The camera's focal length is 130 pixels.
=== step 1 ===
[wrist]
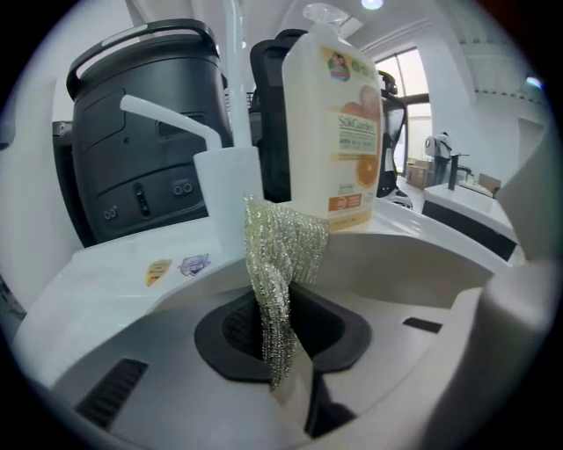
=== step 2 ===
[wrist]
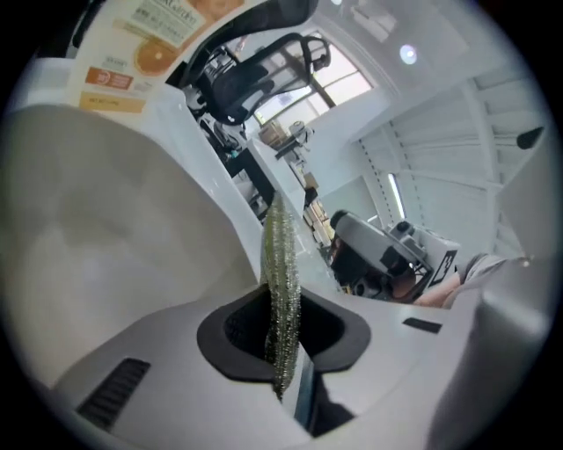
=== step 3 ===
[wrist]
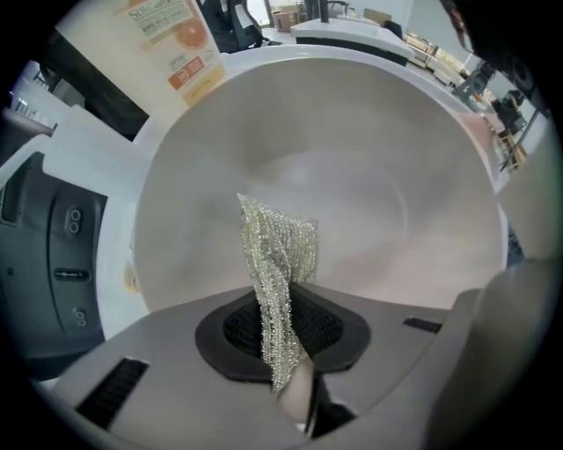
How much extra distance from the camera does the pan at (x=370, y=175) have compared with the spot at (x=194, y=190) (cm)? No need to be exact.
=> 4
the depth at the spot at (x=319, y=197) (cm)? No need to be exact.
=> 15
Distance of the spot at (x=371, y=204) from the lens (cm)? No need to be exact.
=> 14
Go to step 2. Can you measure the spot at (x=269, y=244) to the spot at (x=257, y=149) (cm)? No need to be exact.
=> 52
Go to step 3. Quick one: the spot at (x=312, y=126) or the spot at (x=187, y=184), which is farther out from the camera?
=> spot at (x=312, y=126)
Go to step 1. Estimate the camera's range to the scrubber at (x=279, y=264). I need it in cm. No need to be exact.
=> 8
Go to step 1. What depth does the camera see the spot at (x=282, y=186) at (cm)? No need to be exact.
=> 54
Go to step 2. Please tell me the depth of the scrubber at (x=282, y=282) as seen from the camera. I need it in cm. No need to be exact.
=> 8
